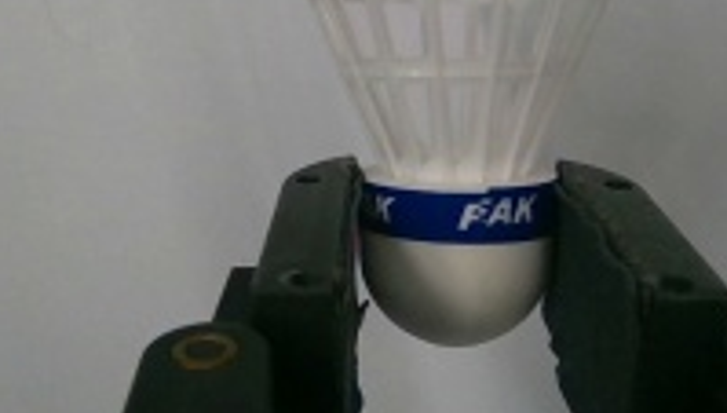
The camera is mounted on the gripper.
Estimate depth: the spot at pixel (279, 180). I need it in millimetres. approx. 181 millimetres
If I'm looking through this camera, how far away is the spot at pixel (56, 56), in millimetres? approx. 190 millimetres
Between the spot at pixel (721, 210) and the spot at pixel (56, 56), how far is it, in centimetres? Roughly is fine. approx. 16 centimetres
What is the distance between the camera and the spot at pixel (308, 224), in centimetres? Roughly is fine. approx. 9 centimetres
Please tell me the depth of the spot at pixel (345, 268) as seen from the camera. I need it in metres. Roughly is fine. approx. 0.08 metres
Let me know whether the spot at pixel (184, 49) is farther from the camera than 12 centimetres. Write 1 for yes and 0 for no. 1
